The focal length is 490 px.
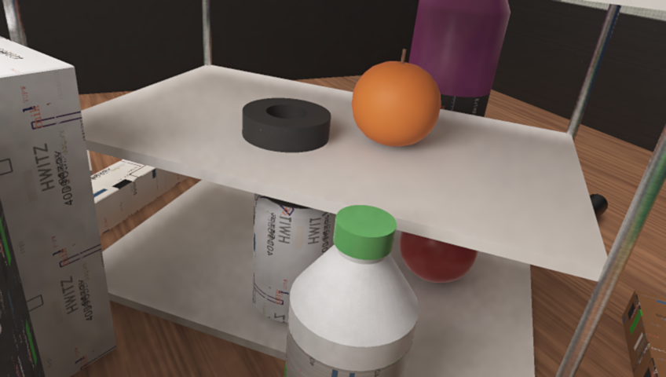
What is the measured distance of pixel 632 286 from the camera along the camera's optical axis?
1.607ft

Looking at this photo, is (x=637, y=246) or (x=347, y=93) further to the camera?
(x=637, y=246)

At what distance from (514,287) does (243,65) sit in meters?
0.694

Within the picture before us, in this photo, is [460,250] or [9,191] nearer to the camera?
[9,191]

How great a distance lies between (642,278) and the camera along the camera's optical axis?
50.4cm

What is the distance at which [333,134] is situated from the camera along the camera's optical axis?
38.9 cm

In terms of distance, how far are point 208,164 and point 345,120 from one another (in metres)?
0.143

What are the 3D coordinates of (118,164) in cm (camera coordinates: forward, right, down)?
(53.3, -23.3, -2.6)

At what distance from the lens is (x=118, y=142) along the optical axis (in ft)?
1.105

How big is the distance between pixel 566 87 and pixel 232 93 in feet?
2.486

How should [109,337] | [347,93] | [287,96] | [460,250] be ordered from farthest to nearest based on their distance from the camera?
[347,93] > [287,96] > [460,250] > [109,337]

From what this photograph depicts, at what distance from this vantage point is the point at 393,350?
9.46 inches

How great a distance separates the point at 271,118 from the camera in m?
0.354

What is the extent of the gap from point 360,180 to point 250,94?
7.34 inches

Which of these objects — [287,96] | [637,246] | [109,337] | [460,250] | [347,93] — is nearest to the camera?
[109,337]

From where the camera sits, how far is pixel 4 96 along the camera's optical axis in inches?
9.43

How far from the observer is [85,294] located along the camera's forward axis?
0.320 metres

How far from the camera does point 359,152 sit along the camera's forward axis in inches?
14.23

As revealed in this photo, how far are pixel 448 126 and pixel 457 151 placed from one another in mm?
57

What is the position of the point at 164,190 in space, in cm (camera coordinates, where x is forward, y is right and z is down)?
(56.1, -19.3, 0.2)

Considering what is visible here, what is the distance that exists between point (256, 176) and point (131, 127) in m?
0.118

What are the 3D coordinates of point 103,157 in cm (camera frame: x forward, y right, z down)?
(62.9, -29.6, -4.0)

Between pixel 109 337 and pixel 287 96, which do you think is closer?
pixel 109 337
